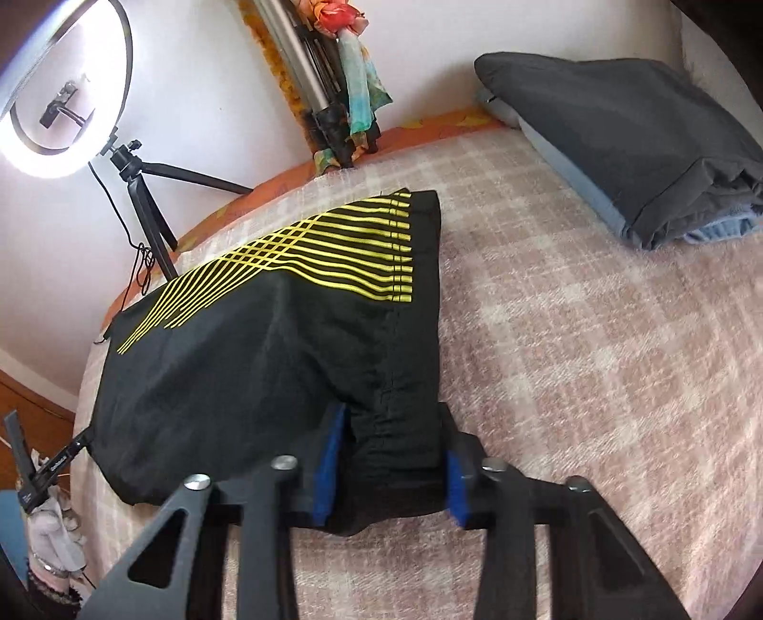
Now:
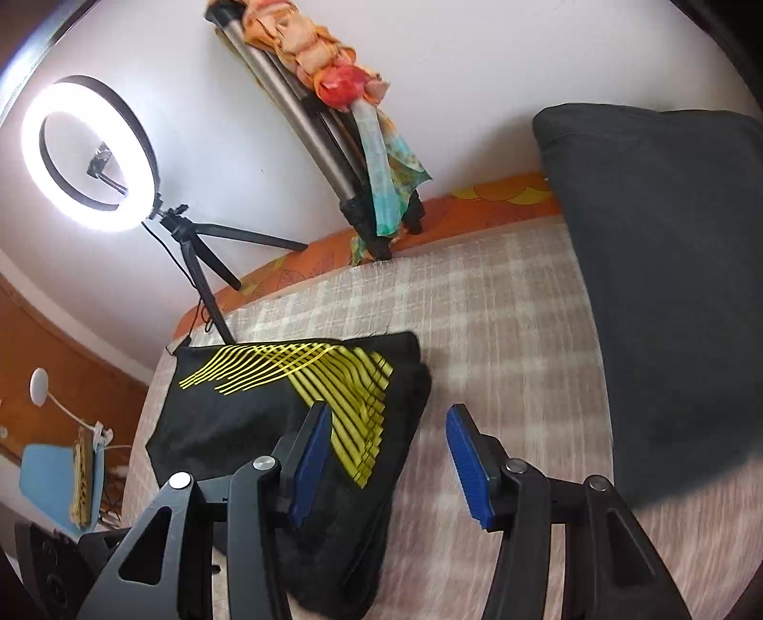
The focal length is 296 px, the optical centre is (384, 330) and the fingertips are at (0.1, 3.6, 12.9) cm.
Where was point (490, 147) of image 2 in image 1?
[434, 87]
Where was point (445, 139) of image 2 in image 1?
[396, 79]
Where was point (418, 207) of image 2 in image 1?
[376, 129]
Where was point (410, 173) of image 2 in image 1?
[376, 93]
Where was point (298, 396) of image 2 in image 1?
[286, 274]
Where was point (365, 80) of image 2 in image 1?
[355, 14]
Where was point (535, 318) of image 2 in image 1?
[504, 178]
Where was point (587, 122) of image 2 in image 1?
[520, 59]
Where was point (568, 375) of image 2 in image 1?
[548, 205]
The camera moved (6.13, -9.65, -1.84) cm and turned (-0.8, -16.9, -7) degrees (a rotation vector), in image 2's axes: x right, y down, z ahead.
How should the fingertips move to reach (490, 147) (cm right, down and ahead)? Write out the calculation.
Match in image 1: (434, 87)
Lens distortion: too large to triangulate
Estimated depth ≈ 24.0 cm
Right of the camera ≈ 10.6 cm
Down from the camera ≈ -18.3 cm
Offset = (right, down, depth) - fingertips = (10.6, -18.3, 24.0) - (0.1, 3.6, 12.9) = (10.5, -21.9, 11.1) cm
Between the fingers? no
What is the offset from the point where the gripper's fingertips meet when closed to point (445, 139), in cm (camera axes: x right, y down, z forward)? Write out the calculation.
Match in image 1: (396, 79)
Lens distortion: too large to triangulate
Estimated depth ≈ 24.2 cm
Right of the camera ≈ 6.0 cm
Down from the camera ≈ -18.8 cm
Offset = (right, down, depth) - fingertips = (6.0, -18.8, 24.2) - (0.1, 3.6, 12.9) = (5.9, -22.4, 11.3) cm
Between the fingers? no
